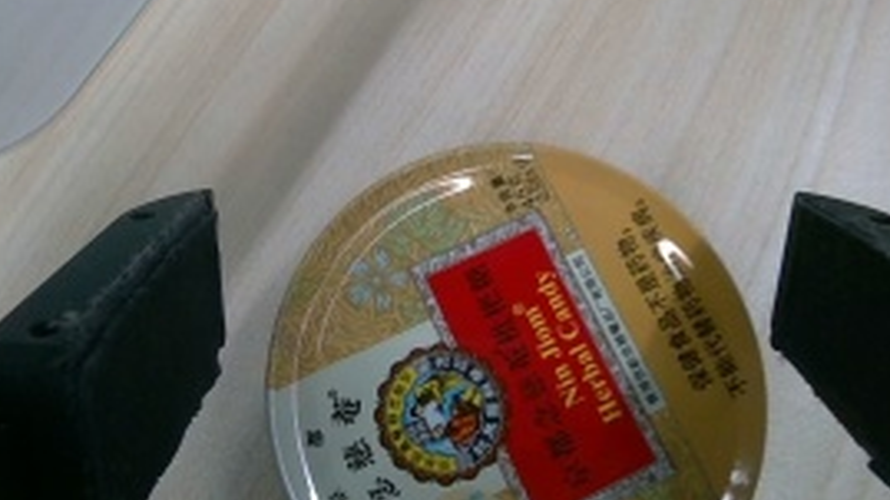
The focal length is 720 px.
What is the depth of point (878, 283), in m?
0.08
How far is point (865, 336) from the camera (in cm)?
7.9
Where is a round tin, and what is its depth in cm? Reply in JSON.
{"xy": [517, 399], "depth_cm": 9.9}
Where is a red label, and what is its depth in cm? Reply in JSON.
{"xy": [574, 442], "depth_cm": 9.7}
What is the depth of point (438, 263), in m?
0.10
